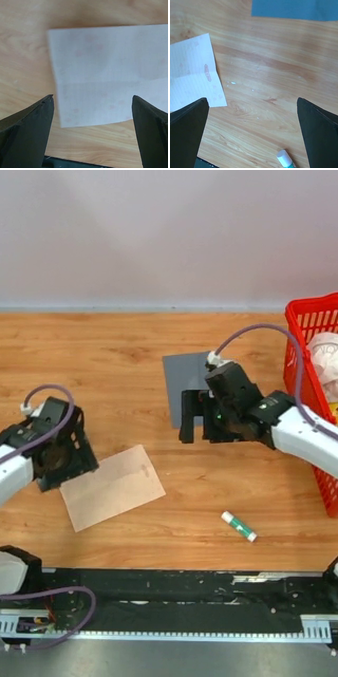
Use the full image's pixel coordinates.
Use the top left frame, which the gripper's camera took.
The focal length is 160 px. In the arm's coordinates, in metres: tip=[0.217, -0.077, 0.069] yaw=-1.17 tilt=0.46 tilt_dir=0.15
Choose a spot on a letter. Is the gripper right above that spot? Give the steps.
Letter: at (131, 65)
Spot straight below the gripper: (86, 70)
Gap right in the picture ≈ 0.058 m
Gap up in the picture ≈ 0.005 m
Picture right, in the arm's axes = (cos(yaw), sin(yaw)) = (cos(-1.17), sin(-1.17)) = (0.390, -0.921)
Picture up, in the arm's axes = (-sin(yaw), cos(yaw)) = (0.921, 0.390)
Move = gap right × picture right + gap up × picture up = 0.058 × (0.390, -0.921) + 0.005 × (0.921, 0.390) = (0.027, -0.051) m
New position = tip + move = (0.217, -0.077) + (0.027, -0.051) = (0.244, -0.128) m
Length of the move = √(0.027² + (-0.051)²) = 0.058 m
Lined up (within 0.02 m)? 0.058 ≥ 0.02, so no
